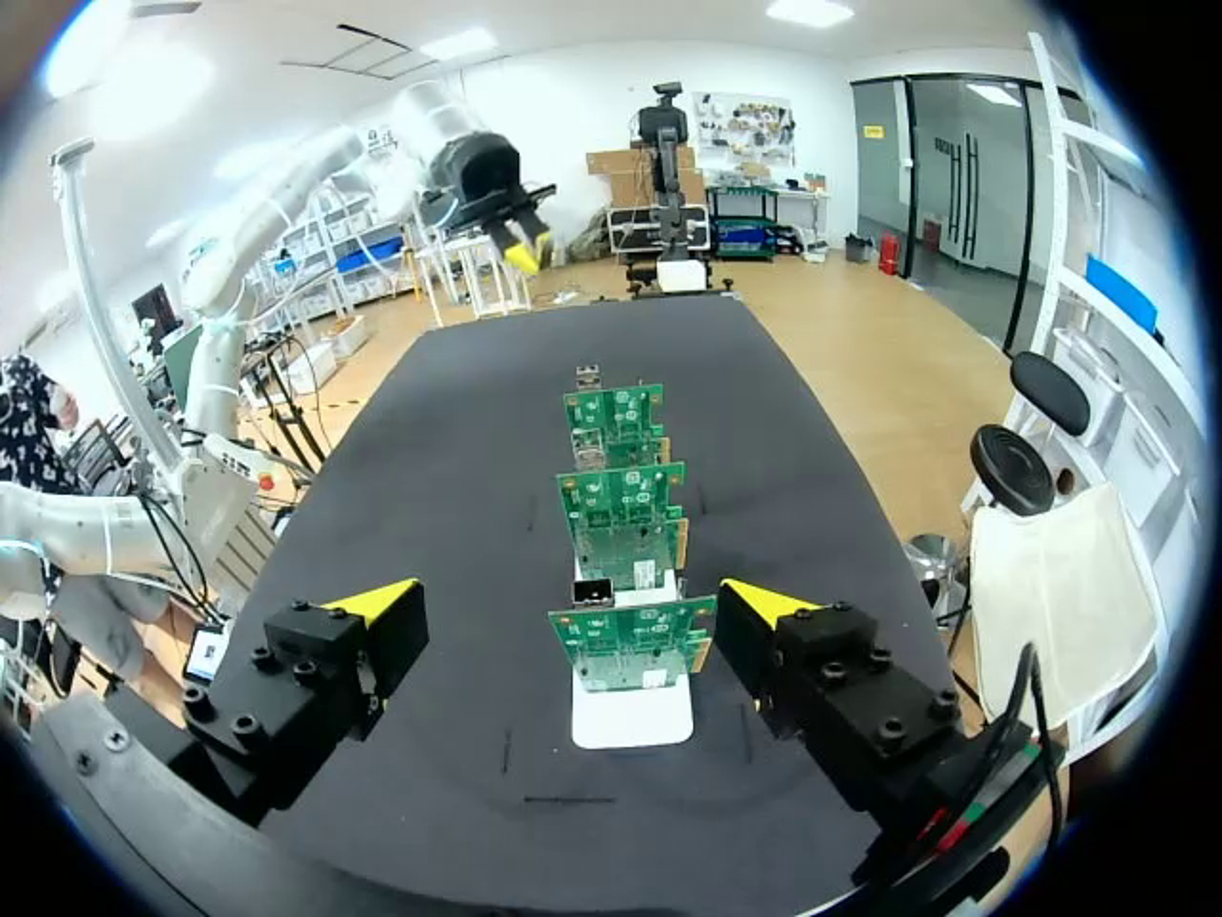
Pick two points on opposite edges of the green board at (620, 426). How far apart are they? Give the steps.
Physical size ≈ 5.8 cm
Endpoints: (572, 431), (656, 424)
Apparent size = √((656 − 572)² + (431 − 424)²) = 84 px
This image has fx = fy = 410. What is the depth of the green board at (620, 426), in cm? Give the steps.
Distance from the camera = focal length × physical size / apparent size = 410 × 5.8 / 84 = 28.3 cm
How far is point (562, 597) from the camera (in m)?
0.31
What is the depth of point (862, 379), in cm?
172.0
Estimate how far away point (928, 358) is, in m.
1.79
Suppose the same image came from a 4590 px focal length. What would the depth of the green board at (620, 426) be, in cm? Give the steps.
Distance from the camera = focal length × physical size / apparent size = 4590 × 5.8 / 84 = 316.9 cm
